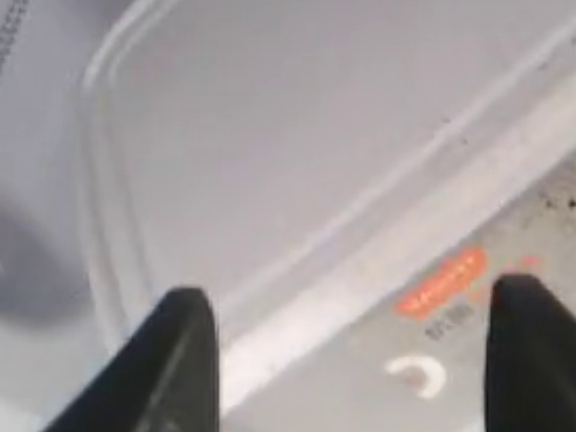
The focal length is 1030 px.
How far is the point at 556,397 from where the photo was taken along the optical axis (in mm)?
91

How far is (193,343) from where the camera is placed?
10.8 cm

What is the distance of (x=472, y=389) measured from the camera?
0.243 metres

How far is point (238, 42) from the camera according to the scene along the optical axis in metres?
0.235

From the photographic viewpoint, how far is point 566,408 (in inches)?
3.50

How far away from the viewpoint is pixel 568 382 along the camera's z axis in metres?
0.092
